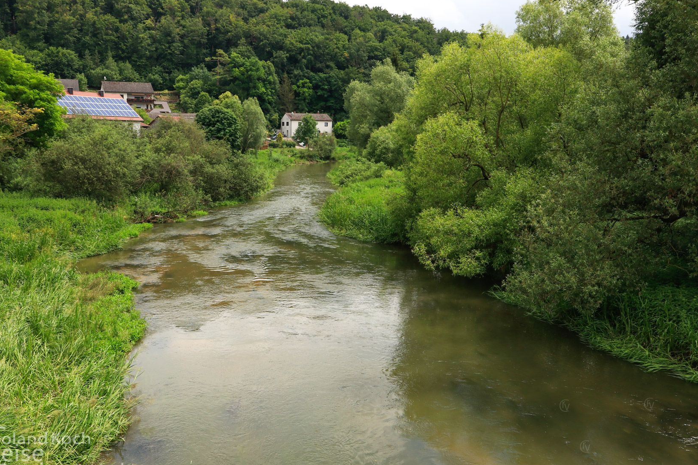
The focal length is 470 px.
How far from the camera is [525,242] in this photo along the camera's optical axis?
14.4 metres

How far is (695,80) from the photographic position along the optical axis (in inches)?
435

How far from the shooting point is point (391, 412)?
962 cm

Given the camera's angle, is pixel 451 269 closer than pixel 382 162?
Yes

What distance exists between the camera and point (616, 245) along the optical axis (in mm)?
11826

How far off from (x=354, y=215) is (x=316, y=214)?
5.21 m

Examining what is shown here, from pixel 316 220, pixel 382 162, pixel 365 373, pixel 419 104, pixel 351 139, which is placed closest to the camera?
pixel 365 373

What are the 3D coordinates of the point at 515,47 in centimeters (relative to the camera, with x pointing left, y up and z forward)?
(-694, 773, 1954)

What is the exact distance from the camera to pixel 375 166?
1575 inches

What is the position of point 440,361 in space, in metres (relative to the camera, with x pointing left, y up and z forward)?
(-2.32, -3.26, 11.86)

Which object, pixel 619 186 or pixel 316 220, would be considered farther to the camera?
pixel 316 220

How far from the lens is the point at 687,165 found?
10.3 m

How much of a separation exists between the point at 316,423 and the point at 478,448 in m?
3.04

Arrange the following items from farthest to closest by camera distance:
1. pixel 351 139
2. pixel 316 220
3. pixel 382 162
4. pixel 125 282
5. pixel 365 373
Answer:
pixel 351 139, pixel 382 162, pixel 316 220, pixel 125 282, pixel 365 373

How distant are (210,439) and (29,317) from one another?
554 cm

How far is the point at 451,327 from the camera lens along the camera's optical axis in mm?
14052

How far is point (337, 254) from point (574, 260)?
11745mm

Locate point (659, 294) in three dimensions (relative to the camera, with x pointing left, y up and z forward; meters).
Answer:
(-8.15, -1.64, 12.41)

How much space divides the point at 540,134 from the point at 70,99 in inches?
1862

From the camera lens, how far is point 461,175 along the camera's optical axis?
19.1 m

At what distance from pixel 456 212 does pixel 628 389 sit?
9674mm

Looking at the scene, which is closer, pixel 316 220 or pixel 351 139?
pixel 316 220

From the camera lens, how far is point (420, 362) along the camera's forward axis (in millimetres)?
11844
